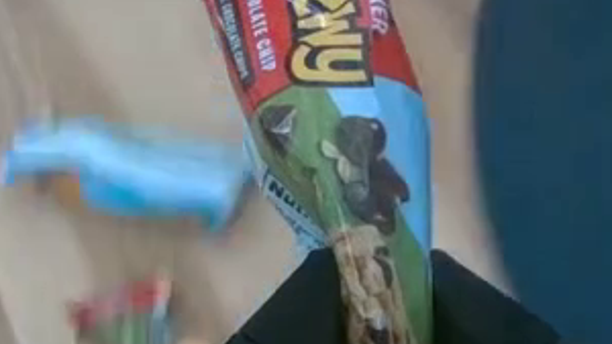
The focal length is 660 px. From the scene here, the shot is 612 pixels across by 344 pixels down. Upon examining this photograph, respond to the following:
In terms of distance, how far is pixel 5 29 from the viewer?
1.119 feet

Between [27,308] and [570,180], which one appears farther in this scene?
[27,308]

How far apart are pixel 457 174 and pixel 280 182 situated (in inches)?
5.90

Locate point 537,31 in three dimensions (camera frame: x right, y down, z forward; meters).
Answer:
(0.084, -0.051, 0.239)

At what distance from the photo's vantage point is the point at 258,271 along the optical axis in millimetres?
252

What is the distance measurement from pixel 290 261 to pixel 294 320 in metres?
0.171

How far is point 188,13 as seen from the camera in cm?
30.2

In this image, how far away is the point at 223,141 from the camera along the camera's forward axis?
275 millimetres

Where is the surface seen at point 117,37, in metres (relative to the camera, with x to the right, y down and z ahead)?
(-0.089, -0.064, 0.313)

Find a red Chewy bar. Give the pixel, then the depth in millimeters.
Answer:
(319,58), 97 millimeters

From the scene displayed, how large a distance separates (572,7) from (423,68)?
0.057m

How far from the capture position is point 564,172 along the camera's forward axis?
8.75 inches

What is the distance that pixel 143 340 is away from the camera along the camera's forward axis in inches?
9.60

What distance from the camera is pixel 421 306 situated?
88 mm

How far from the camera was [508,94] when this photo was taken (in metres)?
0.237

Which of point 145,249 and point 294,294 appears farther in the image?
point 145,249

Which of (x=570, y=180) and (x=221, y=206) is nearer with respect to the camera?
(x=570, y=180)

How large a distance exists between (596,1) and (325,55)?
0.177m
